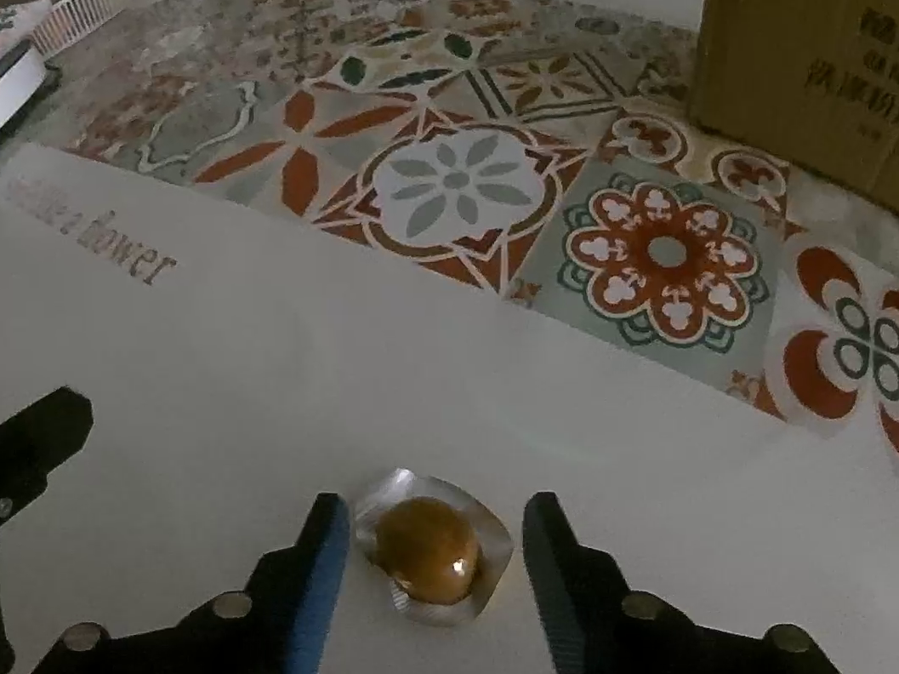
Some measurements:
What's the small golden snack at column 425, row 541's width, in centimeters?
The small golden snack at column 425, row 541 is approximately 2.8 cm in width.
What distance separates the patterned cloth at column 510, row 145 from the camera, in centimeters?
The patterned cloth at column 510, row 145 is at a depth of 21.9 cm.
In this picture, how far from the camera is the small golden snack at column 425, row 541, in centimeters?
From the lens, the small golden snack at column 425, row 541 is about 12.1 cm away.
